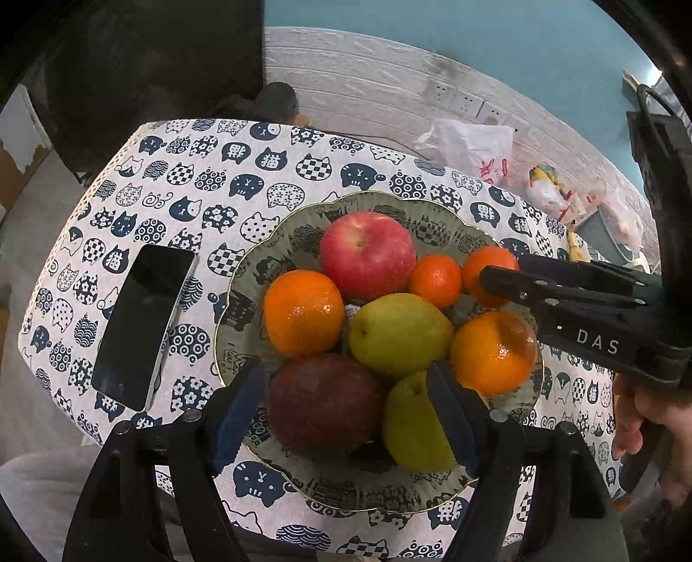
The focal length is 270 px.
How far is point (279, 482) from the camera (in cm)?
15.1
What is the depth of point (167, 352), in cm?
18.9
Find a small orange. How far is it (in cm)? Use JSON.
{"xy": [303, 305], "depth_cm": 16.3}
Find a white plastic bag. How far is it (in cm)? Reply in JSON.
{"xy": [479, 151], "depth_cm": 55.2}
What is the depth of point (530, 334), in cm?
14.6
